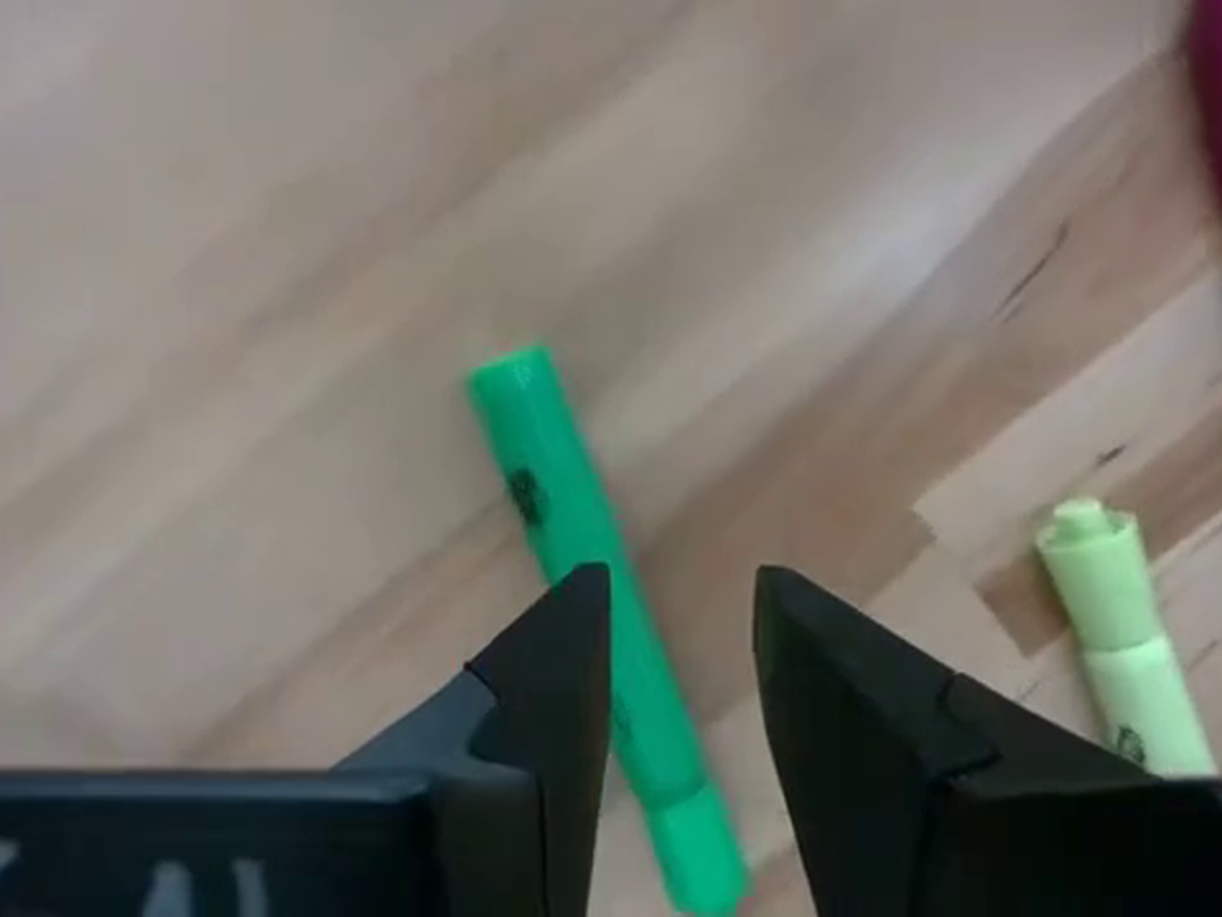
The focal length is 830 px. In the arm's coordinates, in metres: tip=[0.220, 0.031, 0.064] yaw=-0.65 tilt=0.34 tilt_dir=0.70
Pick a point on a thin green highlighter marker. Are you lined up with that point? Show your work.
Thin green highlighter marker: pixel (647, 681)
Spot straight below the gripper: (642, 547)
Error right in the image ≈ 0.001 m
Error up in the image ≈ -0.027 m
Image right, in the arm's axes = (cos(yaw), sin(yaw)) = (cos(-0.65), sin(-0.65)) = (0.796, -0.605)
Image up, in the arm's axes = (-sin(yaw), cos(yaw)) = (0.605, 0.796)
Move = error right * image right + error up * image up = 0.001 * (0.796, -0.605) + (-0.027) * (0.605, 0.796) = (-0.016, -0.022) m
Target = tip + move = (0.220, 0.031) + (-0.016, -0.022) = (0.204, 0.009) m
Distance to move = sqrt((-0.016)^2 + (-0.022)^2) = 0.027 m
Lined up (within 0.02 m)? 0.027 >= 0.02, so no
